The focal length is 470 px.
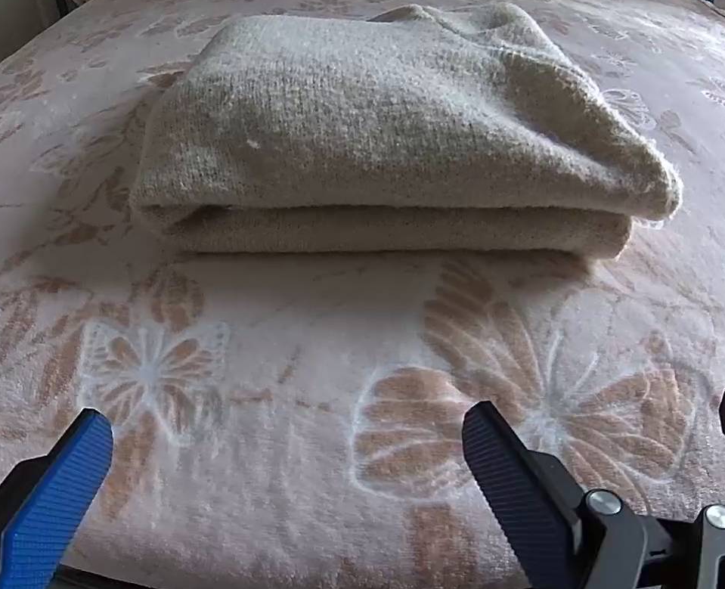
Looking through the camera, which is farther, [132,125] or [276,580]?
[132,125]

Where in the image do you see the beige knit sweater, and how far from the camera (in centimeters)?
(392, 141), 16.8 centimeters

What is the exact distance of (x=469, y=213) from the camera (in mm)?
185

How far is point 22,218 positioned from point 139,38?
0.353 metres

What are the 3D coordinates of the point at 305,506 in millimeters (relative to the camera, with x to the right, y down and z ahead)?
(-16, 65, 132)

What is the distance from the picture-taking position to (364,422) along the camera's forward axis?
0.152 metres

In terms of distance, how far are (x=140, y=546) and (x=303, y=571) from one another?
2.05 inches

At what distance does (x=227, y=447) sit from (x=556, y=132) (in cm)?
17.7

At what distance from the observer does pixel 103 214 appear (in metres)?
0.219

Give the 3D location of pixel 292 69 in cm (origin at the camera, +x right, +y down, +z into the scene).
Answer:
(-2.7, -9.6, 18.1)

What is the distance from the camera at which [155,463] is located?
0.137 metres

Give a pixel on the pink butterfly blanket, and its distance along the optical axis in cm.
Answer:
[211,361], 16.3 cm

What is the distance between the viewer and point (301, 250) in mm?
196

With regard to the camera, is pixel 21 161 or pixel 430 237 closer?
pixel 430 237

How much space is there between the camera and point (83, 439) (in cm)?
8.7

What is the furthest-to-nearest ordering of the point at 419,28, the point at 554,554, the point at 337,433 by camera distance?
1. the point at 419,28
2. the point at 337,433
3. the point at 554,554

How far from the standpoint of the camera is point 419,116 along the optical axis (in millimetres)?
170

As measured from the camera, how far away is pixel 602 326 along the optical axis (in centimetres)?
17.6

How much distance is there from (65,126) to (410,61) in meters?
0.273
